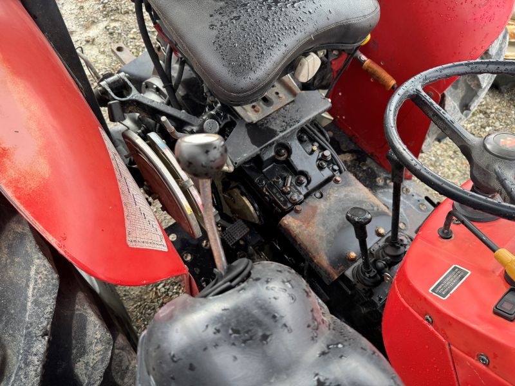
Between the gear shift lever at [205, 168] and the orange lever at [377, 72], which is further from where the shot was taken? the orange lever
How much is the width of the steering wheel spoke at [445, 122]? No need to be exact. approx. 3 cm
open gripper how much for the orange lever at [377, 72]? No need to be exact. approx. 3 cm
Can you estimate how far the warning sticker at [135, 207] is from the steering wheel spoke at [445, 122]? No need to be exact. approx. 55 cm
